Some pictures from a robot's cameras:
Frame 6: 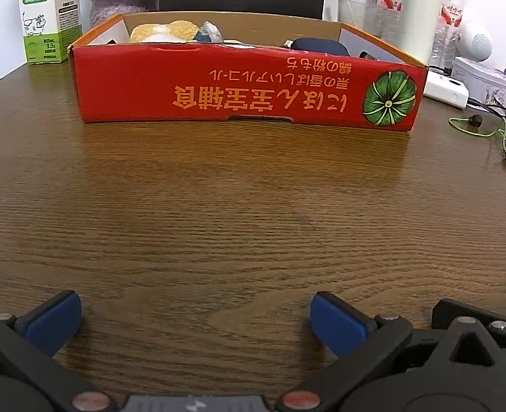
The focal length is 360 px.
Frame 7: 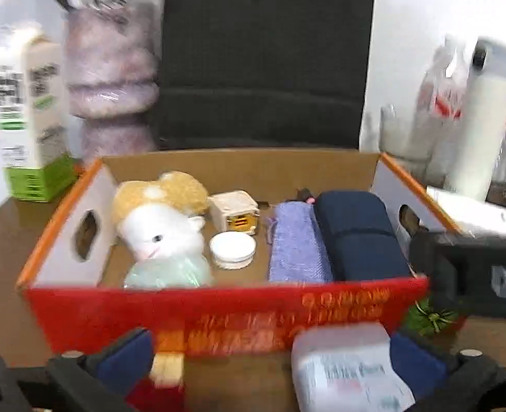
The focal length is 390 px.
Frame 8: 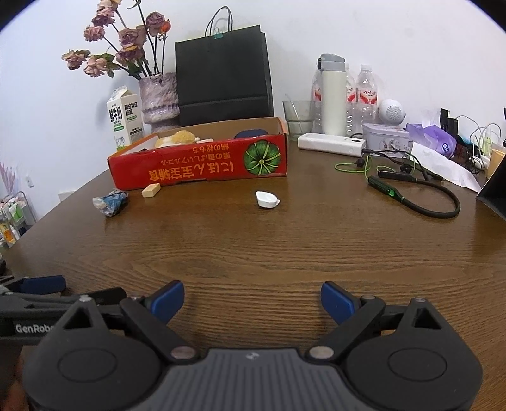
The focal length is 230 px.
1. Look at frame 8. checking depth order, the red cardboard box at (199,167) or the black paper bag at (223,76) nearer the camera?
The red cardboard box, it seems.
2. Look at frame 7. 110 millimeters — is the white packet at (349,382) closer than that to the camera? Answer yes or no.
No
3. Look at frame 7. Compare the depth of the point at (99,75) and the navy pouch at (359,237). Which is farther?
My answer is the point at (99,75).
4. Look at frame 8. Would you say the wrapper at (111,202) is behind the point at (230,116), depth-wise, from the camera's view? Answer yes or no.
No
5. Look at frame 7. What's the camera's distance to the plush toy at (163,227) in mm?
That's 329 millimeters.
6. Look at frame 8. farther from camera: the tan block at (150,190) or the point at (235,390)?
The farther one is the tan block at (150,190).
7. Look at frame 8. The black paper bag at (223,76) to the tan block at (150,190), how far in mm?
That's roughly 380 millimeters.
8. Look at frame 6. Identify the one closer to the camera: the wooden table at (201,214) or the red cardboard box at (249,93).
Going with the wooden table.
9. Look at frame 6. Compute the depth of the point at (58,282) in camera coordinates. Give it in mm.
Roughly 155 millimeters from the viewpoint.
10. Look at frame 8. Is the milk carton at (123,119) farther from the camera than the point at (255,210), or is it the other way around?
The milk carton at (123,119) is the more distant one.
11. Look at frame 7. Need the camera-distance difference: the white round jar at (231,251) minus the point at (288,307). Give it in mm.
My estimate is 115 millimeters.
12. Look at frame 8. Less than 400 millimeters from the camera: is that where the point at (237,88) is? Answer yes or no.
No
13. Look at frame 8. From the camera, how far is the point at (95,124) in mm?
762 millimeters, roughly.
